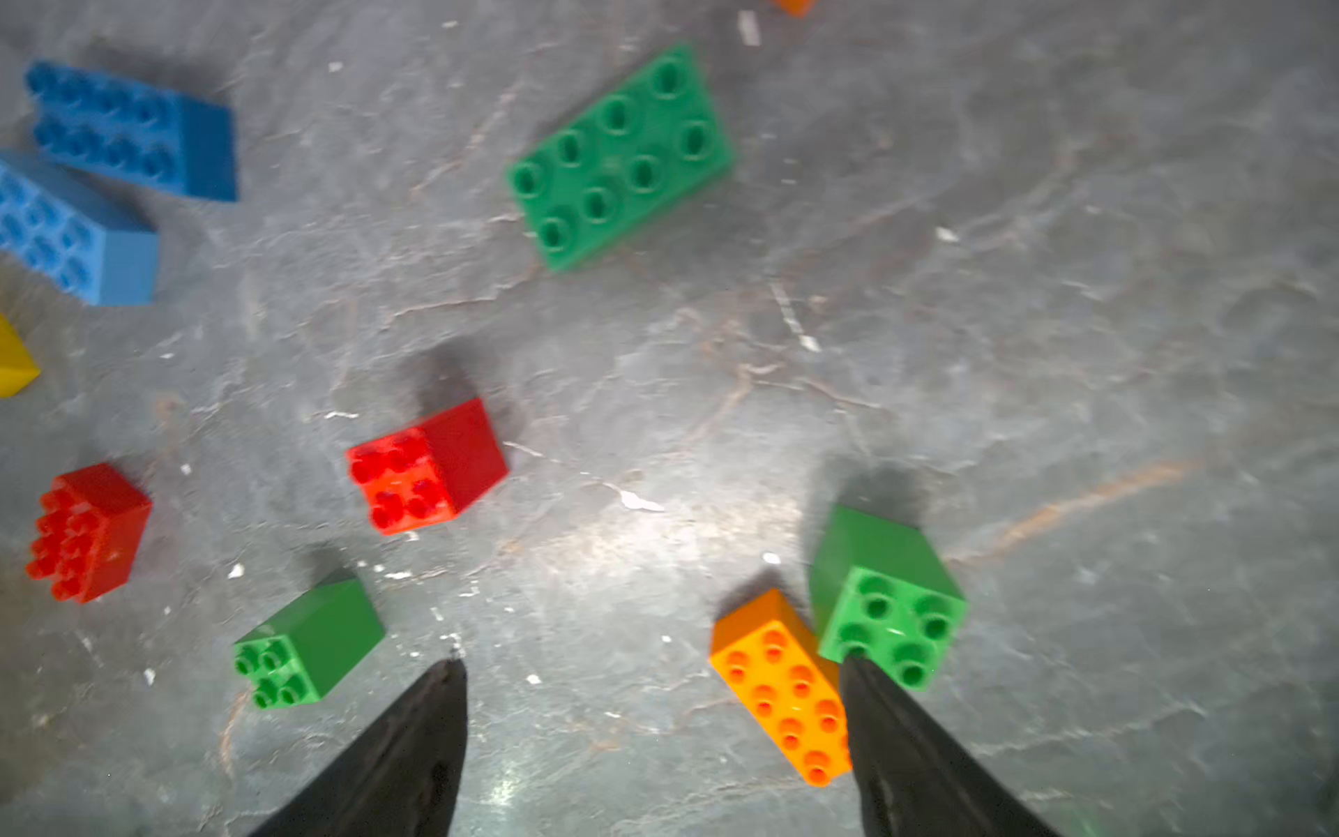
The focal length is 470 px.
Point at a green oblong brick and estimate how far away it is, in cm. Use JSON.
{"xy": [623, 155], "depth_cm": 13.7}
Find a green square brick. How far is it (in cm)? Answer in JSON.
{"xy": [888, 602], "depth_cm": 13.5}
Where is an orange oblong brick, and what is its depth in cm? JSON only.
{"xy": [783, 689], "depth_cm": 17.4}
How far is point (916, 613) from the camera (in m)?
0.134
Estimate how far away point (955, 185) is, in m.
0.139
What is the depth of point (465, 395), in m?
0.189
